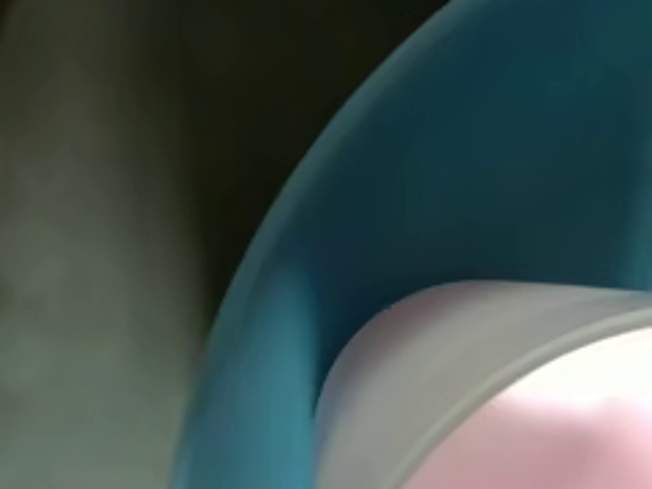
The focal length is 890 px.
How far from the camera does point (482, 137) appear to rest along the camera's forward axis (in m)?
0.159

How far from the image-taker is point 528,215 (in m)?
0.167

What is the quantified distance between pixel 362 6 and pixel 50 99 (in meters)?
0.058

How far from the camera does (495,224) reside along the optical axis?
166 millimetres

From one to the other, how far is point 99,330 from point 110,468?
2.6 cm

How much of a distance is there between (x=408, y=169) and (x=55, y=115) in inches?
2.45

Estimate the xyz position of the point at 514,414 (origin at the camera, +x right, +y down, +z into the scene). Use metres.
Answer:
(0.034, 0.031, 0.159)

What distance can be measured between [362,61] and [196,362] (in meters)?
0.063

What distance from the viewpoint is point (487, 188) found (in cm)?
16.4

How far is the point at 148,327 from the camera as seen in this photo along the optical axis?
159 mm

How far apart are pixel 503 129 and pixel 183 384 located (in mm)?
74

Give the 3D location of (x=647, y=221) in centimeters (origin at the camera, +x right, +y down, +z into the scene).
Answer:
(6.3, -0.4, 17.3)

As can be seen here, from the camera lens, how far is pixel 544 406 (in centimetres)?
15.9

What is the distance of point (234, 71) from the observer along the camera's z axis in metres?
0.159

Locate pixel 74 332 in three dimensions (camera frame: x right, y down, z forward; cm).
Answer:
(-4.5, 1.6, 15.6)

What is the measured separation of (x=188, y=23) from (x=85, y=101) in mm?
23

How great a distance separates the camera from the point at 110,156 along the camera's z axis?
0.510 ft

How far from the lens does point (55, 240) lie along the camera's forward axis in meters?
0.155
